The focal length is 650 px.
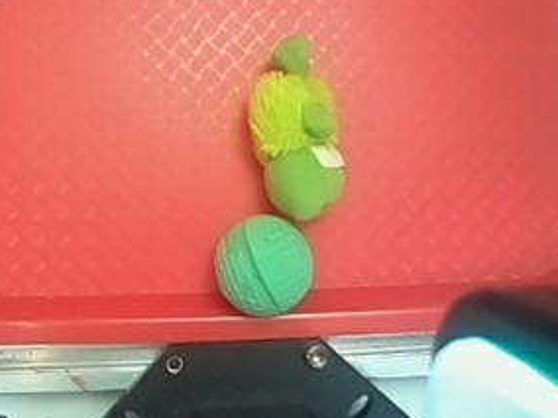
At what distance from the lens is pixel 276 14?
0.288 meters

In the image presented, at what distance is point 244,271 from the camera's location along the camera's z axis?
0.850 feet

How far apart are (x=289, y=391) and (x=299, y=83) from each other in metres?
0.124

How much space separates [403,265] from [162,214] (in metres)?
0.108

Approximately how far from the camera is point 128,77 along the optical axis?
0.280 meters

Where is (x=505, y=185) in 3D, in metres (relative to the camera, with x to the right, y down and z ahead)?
(0.102, -0.011, 0.304)

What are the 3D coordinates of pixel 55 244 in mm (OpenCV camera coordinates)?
(-96, 16, 278)

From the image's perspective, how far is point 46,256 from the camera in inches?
10.92

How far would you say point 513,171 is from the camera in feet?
1.000

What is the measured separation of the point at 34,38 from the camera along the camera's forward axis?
275 millimetres

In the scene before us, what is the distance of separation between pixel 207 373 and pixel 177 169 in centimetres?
8.6

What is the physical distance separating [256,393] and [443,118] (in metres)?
0.145

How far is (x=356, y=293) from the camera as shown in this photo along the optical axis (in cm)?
29.0

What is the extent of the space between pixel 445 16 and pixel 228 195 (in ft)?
0.423

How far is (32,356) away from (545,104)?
0.257m

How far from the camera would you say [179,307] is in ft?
0.903

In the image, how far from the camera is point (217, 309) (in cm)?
27.4

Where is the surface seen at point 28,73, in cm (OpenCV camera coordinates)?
(-11.1, -5.9, 27.5)
